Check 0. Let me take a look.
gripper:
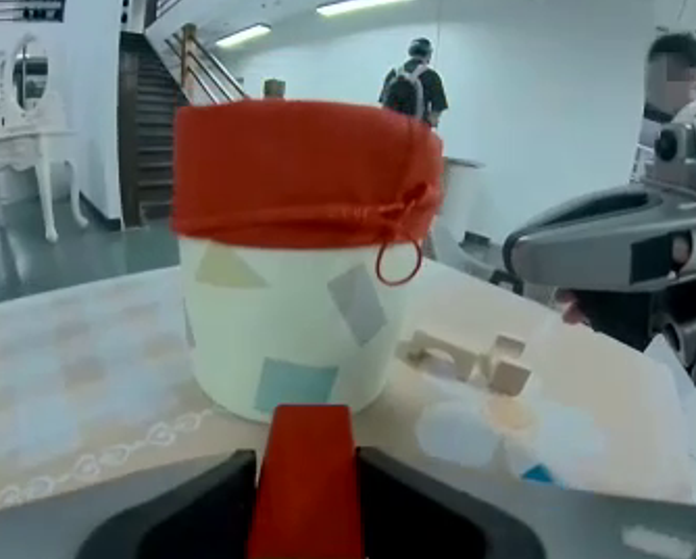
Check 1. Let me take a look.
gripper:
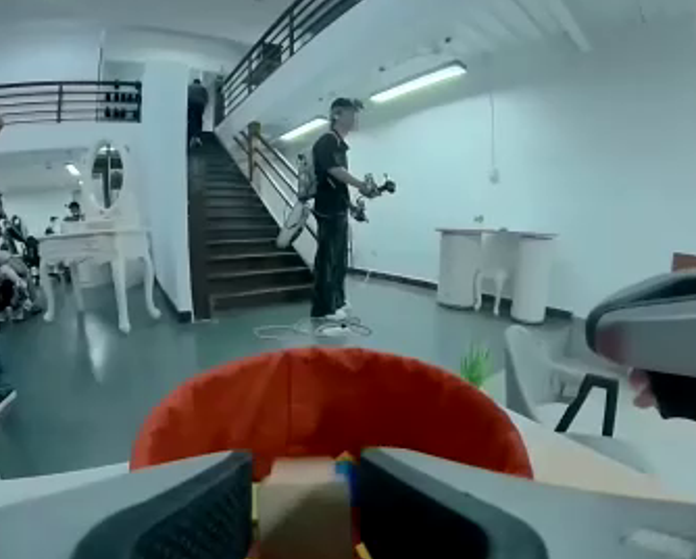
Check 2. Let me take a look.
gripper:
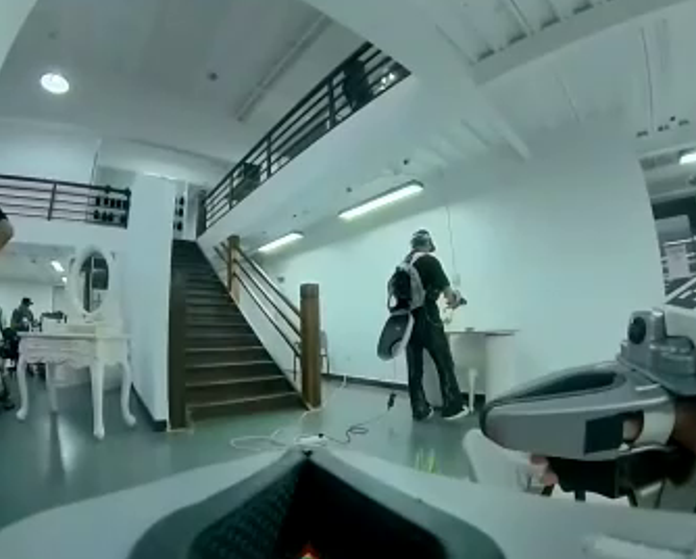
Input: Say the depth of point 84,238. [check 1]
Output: 181.7 centimeters.
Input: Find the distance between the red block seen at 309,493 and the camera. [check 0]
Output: 9.1 centimeters.
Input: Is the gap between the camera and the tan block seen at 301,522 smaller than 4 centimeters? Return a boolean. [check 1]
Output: False
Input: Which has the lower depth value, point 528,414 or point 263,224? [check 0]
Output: Point 263,224.
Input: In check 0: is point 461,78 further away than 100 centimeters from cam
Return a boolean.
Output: True
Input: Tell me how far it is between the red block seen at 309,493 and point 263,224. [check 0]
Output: 11.3 centimeters.
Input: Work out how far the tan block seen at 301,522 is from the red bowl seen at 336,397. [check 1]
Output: 14.2 centimeters.
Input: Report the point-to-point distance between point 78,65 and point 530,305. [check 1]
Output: 773.4 centimeters.
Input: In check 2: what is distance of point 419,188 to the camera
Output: 324.5 centimeters.
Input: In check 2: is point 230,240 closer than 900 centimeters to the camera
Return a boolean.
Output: True
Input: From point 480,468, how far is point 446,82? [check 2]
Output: 217.1 centimeters.
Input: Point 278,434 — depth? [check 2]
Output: 216.6 centimeters.
